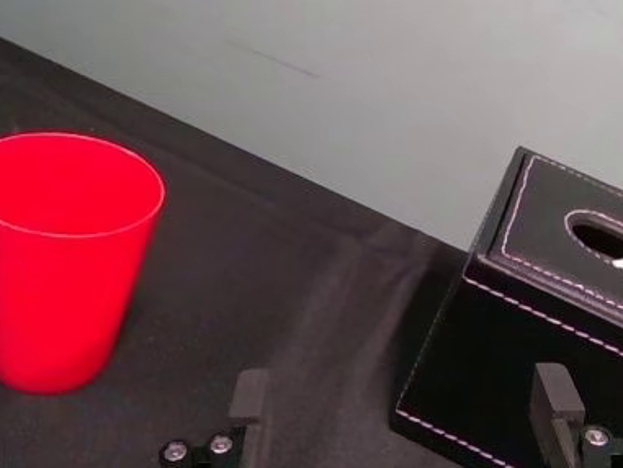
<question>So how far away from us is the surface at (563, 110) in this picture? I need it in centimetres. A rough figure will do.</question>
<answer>62 cm</answer>
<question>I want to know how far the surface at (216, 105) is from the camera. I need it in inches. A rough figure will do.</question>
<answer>30 in</answer>
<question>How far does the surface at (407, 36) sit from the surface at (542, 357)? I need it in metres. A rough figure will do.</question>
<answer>0.49 m</answer>
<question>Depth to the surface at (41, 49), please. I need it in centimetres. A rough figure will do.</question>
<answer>83 cm</answer>
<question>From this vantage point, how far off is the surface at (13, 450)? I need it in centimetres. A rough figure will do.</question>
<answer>23 cm</answer>
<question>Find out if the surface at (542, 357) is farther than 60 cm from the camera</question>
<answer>No</answer>
